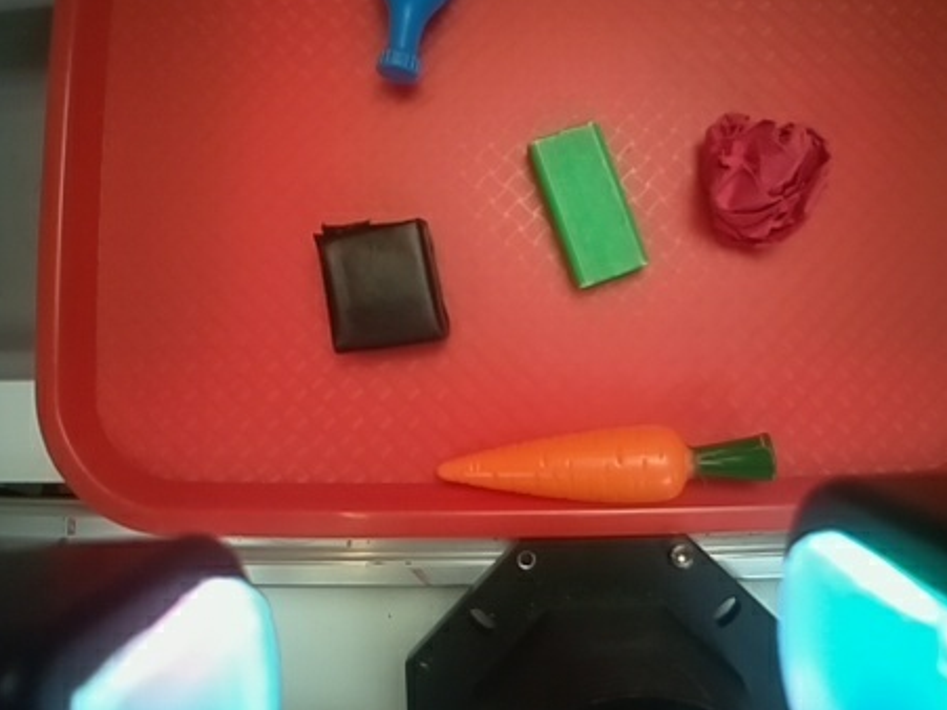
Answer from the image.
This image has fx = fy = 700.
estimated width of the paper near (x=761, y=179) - 4.6 centimeters
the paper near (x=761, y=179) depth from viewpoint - 27.3 centimeters
